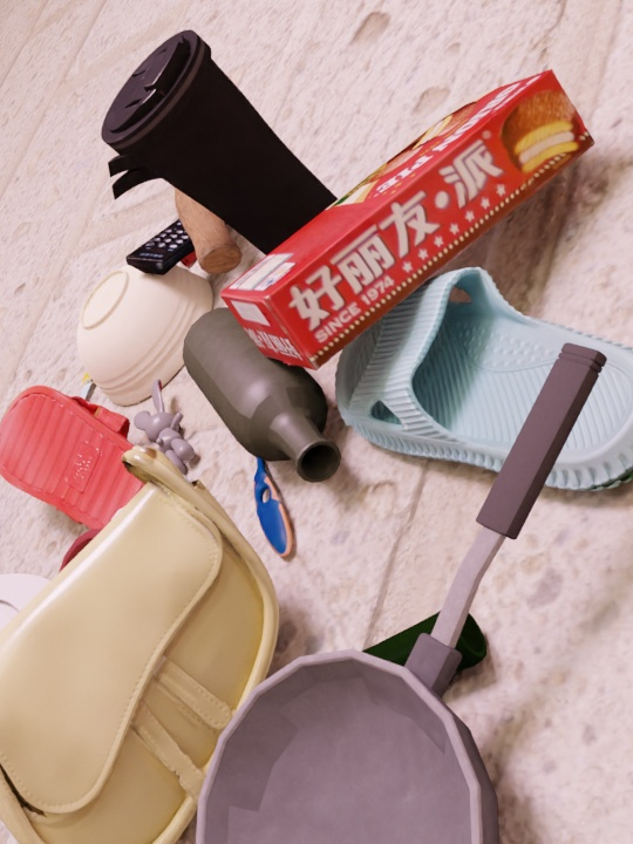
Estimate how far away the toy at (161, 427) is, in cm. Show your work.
Opposite edges: (151, 387), (198, 462)
True span across the view ≈ 7.5 cm
Span in pixels = √((198 − 151)² + (462 − 387)²) = 89 px
Focal length ≈ 1080 px
Depth = focal length × true span ÷ span in pixels = 1080 × 7.5 ÷ 89 = 91.0 cm
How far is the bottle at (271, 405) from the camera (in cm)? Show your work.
Opposite edges: (192, 324), (337, 470)
True span across the view ≈ 15.1 cm
Span in pixels = √((337 − 192)² + (470 − 324)²) = 206 px
Depth = focal length × true span ÷ span in pixels = 1080 × 15.1 ÷ 206 = 79.2 cm
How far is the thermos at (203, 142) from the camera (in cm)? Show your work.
Opposite edges: (128, 78), (273, 250)
True span across the view ≈ 18.0 cm
Span in pixels = √((273 − 128)² + (250 − 78)²) = 225 px
Depth = focal length × true span ÷ span in pixels = 1080 × 18.0 ÷ 225 = 86.4 cm
